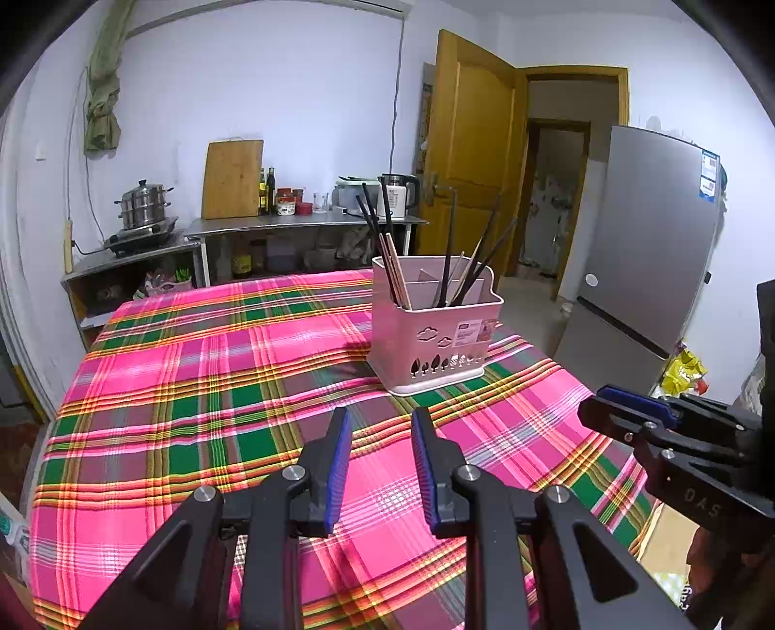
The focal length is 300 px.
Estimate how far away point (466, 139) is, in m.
1.43
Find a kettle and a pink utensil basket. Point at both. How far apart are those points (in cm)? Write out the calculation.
Kettle: at (396, 182), depth ≈ 133.9 cm
Pink utensil basket: at (424, 348), depth ≈ 33.3 cm
Gap across the image ≈ 79.1 cm
Depth gap = 133.9 − 33.3 = 100.6 cm
Straight-line distance = √(gap across the image² + depth gap²) = √(79.1² + 100.6²) = 128.0 cm
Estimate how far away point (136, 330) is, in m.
0.41
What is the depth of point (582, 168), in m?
2.13
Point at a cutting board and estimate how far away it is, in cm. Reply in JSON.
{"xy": [232, 169], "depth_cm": 125.2}
